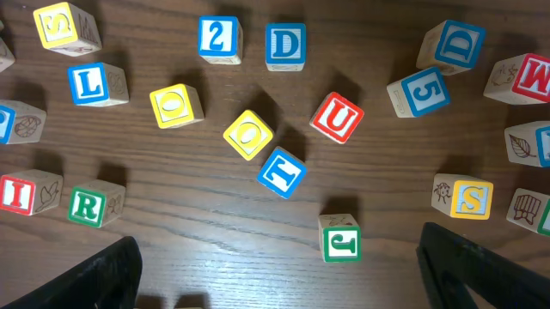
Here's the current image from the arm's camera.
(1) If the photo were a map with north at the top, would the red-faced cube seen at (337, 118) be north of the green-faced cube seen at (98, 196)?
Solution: yes
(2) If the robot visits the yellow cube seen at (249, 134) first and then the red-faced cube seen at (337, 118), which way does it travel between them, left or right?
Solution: right
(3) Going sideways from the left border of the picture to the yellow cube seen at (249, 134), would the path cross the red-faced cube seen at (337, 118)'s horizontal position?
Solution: no
